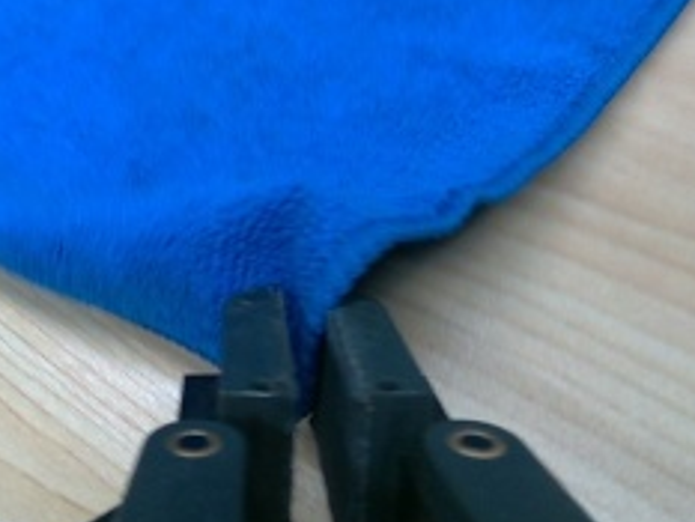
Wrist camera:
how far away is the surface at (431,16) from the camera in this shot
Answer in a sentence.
The surface at (431,16) sits 17.2 cm from the camera.
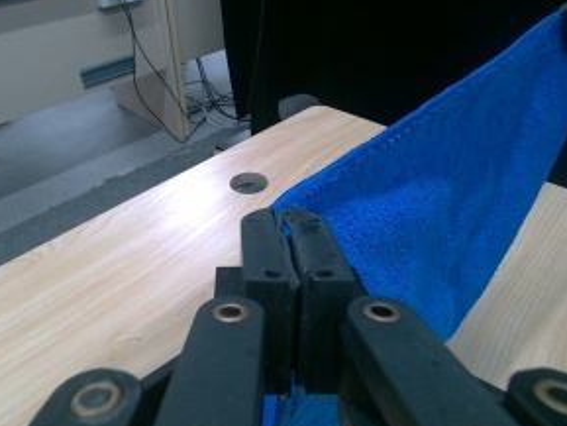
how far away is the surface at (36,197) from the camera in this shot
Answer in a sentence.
The surface at (36,197) sits 148.2 cm from the camera.
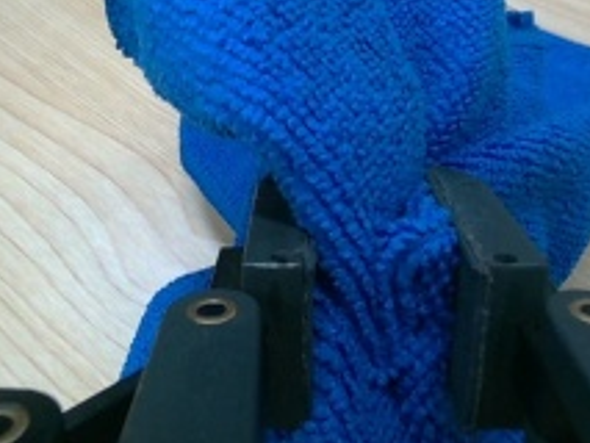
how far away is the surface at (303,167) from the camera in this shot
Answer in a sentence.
The surface at (303,167) sits 7.9 cm from the camera.
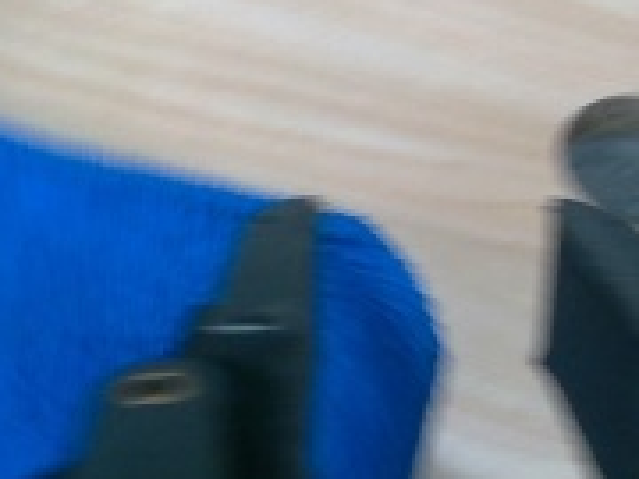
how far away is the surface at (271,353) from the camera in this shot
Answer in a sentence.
The surface at (271,353) sits 7.7 cm from the camera.
